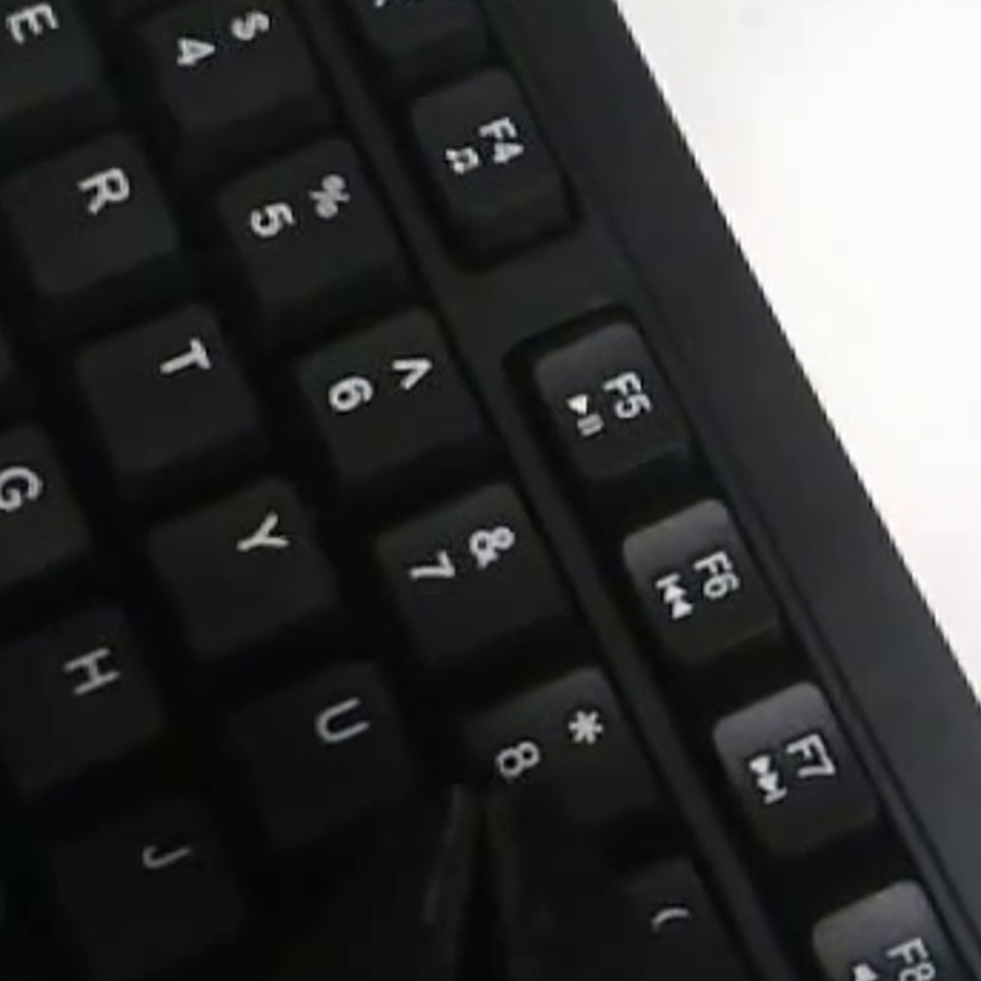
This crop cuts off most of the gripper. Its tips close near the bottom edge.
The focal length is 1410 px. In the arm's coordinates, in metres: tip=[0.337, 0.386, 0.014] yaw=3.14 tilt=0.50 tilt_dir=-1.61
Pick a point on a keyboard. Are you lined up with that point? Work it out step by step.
Keyboard: pixel (167, 439)
Where the gripper would land: (478, 957)
Gap right in the image ~ -0.029 m
Gap up in the image ~ 0.045 m
Image right, in the arm's axes = (cos(yaw), sin(yaw)) = (cos(3.14), sin(3.14)) = (-1.000, 0.002)
Image up, in the arm's axes = (-sin(yaw), cos(yaw)) = (-0.002, -1.000)
Move = gap right * image right + gap up * image up = -0.029 * (-1.000, 0.002) + 0.045 * (-0.002, -1.000) = (0.029, -0.045) m
Target = tip + move = (0.337, 0.386) + (0.029, -0.045) = (0.366, 0.341) m
Distance to move = sqrt(0.029**2 + (-0.045)**2) = 0.054 m
Lined up (within 0.02 m)? 0.054 >= 0.02, so no
